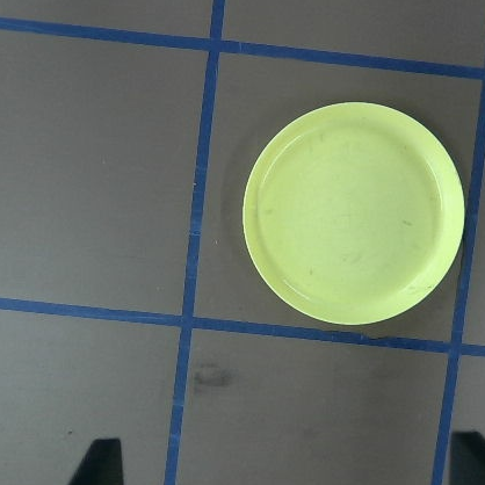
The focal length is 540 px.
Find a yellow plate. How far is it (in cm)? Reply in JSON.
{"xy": [353, 215], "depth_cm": 46.2}
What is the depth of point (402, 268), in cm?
46.4
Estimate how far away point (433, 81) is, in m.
0.457
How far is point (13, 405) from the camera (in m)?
0.474
